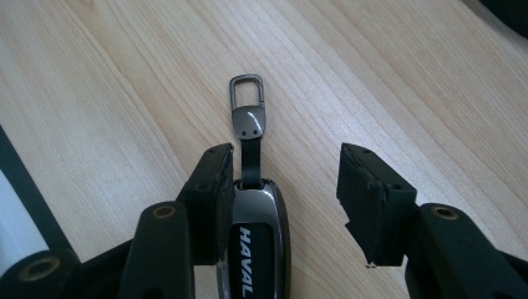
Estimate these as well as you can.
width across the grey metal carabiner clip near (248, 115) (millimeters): 20
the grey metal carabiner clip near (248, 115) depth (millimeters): 165
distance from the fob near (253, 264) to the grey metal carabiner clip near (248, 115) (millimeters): 86
